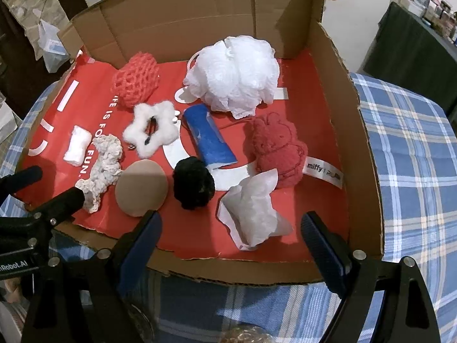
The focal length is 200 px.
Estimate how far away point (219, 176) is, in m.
0.173
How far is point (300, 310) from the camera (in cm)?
11.4
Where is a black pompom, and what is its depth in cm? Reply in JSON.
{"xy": [193, 181], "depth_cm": 14.1}
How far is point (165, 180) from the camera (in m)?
0.168
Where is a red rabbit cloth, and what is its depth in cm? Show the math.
Position in the image: (277, 147)
Opposite edges: (254, 153), (306, 145)
Span in pixels = sqrt((306 - 254)**2 + (153 - 145)**2) = 53 px
Actual span ~ 4.2 cm
Distance = focal length * actual span / span in pixels = 200 * 4.2 / 53 = 15.8 cm
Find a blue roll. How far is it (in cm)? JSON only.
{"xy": [216, 154], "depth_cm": 16.7}
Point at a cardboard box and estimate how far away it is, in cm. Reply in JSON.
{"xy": [172, 15], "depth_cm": 19.8}
